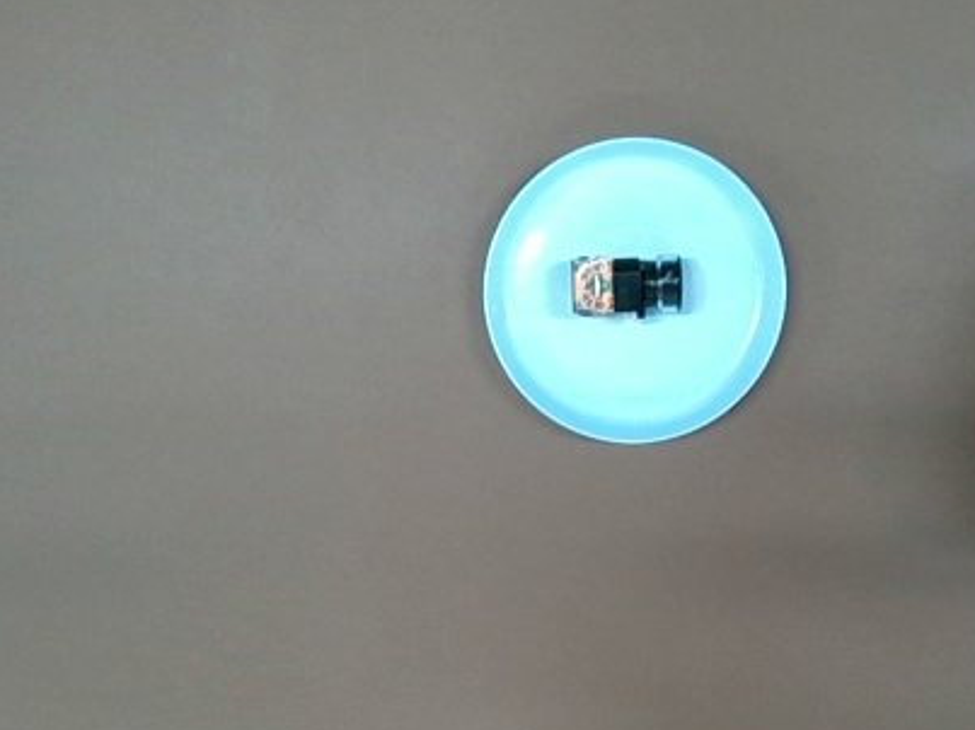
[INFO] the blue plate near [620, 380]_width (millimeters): 185
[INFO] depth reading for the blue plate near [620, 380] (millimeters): 597
